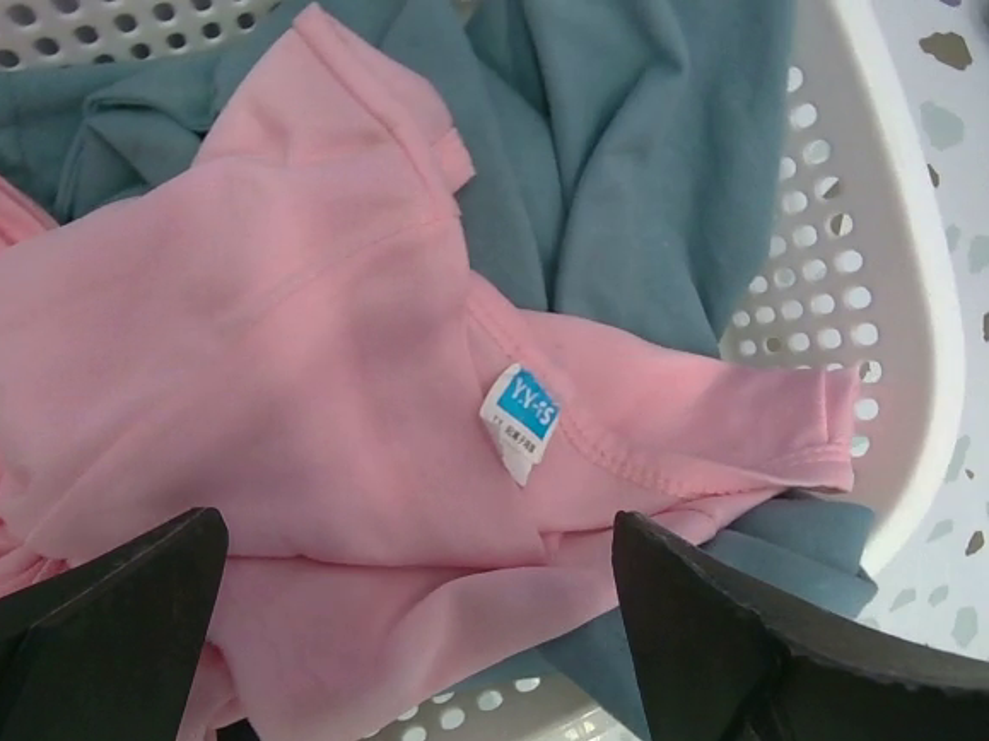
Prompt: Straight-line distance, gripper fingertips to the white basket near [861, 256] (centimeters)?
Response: 16 centimeters

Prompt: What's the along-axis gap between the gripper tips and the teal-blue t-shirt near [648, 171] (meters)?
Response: 0.12 meters

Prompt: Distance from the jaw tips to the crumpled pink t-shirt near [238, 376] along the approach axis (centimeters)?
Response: 3 centimeters

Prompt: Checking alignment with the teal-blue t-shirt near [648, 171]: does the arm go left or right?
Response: Right

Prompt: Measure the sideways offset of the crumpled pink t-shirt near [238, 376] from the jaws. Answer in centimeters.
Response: Left: 4 centimeters

